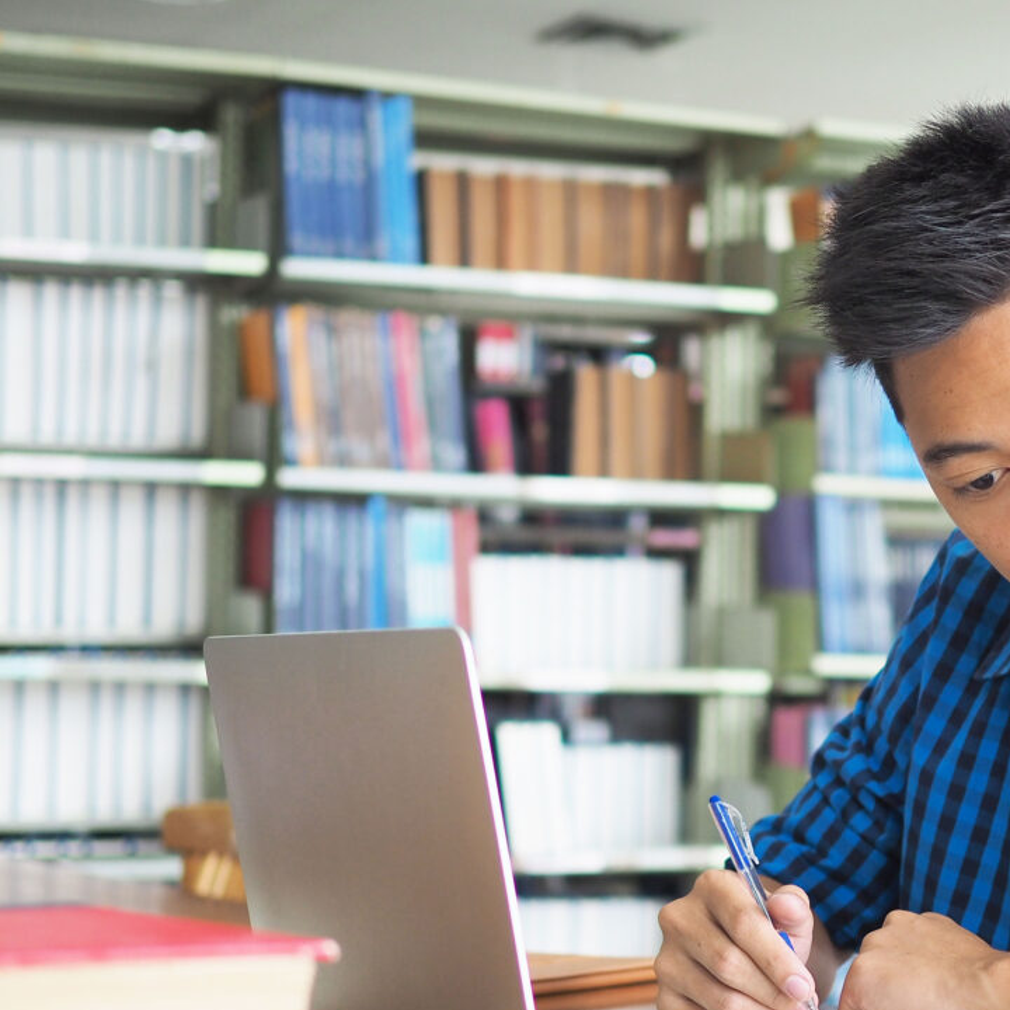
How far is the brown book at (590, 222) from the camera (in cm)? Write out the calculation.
Endpoints: (590, 180), (590, 274)
True size ≈ 18.5 cm
Size in the image = 274 − 180 = 94 px
Focal length ≈ 2070 px
Depth = focal length × true size ÷ size in the image = 2070 × 18.5 ÷ 94 = 407.4 cm
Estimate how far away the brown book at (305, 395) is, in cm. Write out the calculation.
Endpoints: (303, 305), (314, 465)
True size ≈ 29.3 cm
Size in the image = √((314 − 303)² + (465 − 305)²) = 160 px
Depth = focal length × true size ÷ size in the image = 2070 × 29.3 ÷ 160 = 379.1 cm
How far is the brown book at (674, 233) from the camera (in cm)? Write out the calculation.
Endpoints: (674, 184), (675, 281)
True size ≈ 19.5 cm
Size in the image = √((675 − 674)² + (281 − 184)²) = 97 px
Depth = focal length × true size ÷ size in the image = 2070 × 19.5 ÷ 97 = 416.1 cm
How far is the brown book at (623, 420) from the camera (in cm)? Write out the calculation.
Endpoints: (623, 364), (623, 478)
True size ≈ 22.3 cm
Size in the image = 478 − 364 = 114 px
Depth = focal length × true size ÷ size in the image = 2070 × 22.3 ÷ 114 = 404.9 cm
